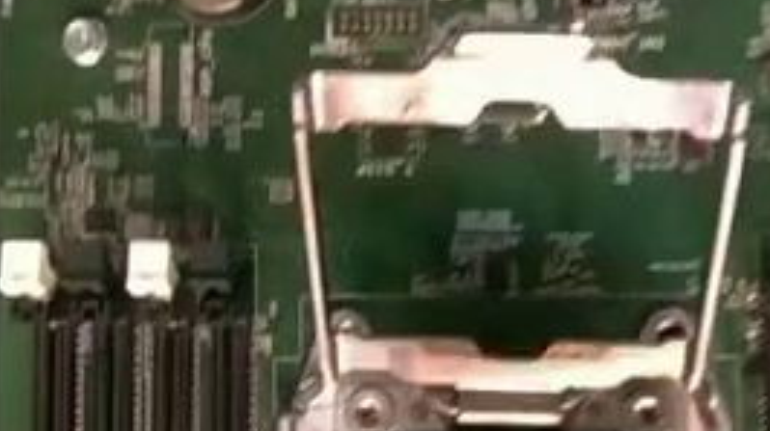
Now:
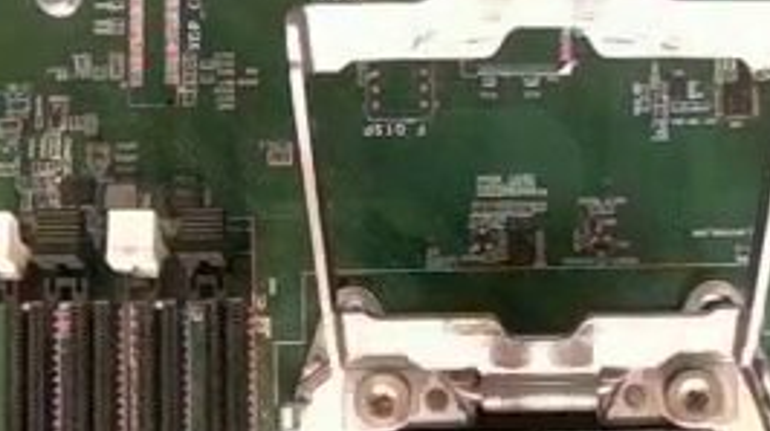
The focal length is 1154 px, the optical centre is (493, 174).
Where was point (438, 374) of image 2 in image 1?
[420, 390]
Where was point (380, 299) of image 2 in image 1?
[369, 322]
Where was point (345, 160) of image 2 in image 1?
[340, 197]
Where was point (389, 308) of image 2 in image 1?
[377, 330]
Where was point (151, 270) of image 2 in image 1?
[165, 295]
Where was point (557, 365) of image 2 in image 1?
[526, 384]
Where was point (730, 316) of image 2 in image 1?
[681, 344]
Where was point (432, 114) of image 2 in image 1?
[419, 156]
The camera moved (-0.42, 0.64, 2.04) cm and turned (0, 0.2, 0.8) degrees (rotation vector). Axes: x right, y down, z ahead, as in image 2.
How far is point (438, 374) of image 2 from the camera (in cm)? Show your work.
Same point in image 1: (420, 390)
Lens distortion: small
Corrected for the turn = (420, 390) rotated by (0, -0.2, -0.8) degrees = (419, 391)
Parallax in x = 419 - 438 = -19 px
Pixels from centre = 419 - 493 = -74 px
Depth = (focal length * move right - pixels from centre * move ahead) / parallax = (1154 * (-0.42) - (-74) * 2.04) / (-19) = (-484.68 - (-150.96)) / (-19) = -333.72 / (-19) = 17.6 cm
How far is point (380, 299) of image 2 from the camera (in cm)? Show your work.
Same point in image 1: (369, 322)
Lens distortion: small
Corrected for the turn = (369, 322) rotated by (0, -0.2, -0.8) degrees = (367, 324)
Parallax in y = 324 - 299 = 25 px
Pixels from centre = 324 - 174 = 150 px
Depth = (focal length * move down - pixels from centre * move ahead) / parallax = (1154 * 0.64 - 150 * 2.04) / 25 = (738.56 - 306) / 25 = 432.56 / 25 = 17.3 cm
